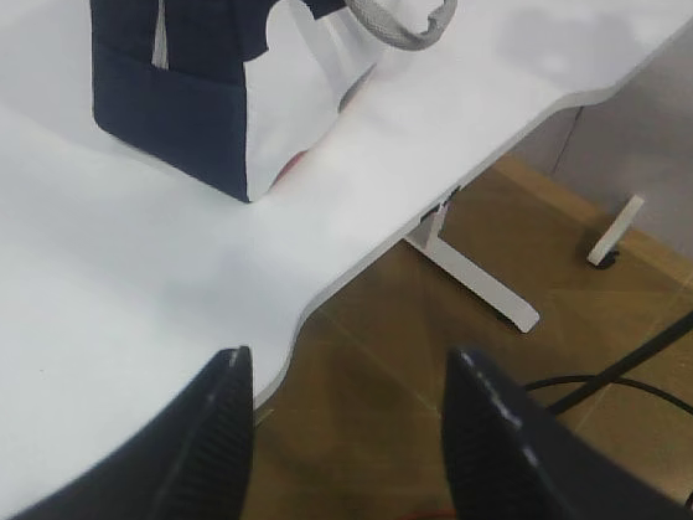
Question: Tell me how far into the scene the bag located at (207, 65) sits, measured from the camera.
a: 36.3 centimeters b: 72.8 centimeters
Answer: a

Question: Any idea how far the surface at (387, 480) is from the white table leg located at (467, 278)?
a: 48.0 centimeters b: 93.7 centimeters
Answer: a

Question: How far apart, point to point, are the bag located at (207, 65) and the surface at (84, 288)?
a: 16.2 centimeters b: 8.2 centimeters
Answer: a

Question: Along the viewing direction, how far away is the surface at (135, 418)?
a: 114.0 centimeters b: 62.8 centimeters c: 34.6 centimeters d: 207.0 centimeters
Answer: c

Question: Tell me how far into the scene the surface at (632, 260) sits, measured from the camera.
a: 105.9 centimeters b: 215.1 centimeters c: 306.6 centimeters d: 150.9 centimeters
Answer: d

Question: What depth would a depth sensor at the camera report for the surface at (84, 288)?
a: 11.8 centimeters b: 17.6 centimeters c: 39.2 centimeters d: 26.2 centimeters
Answer: c

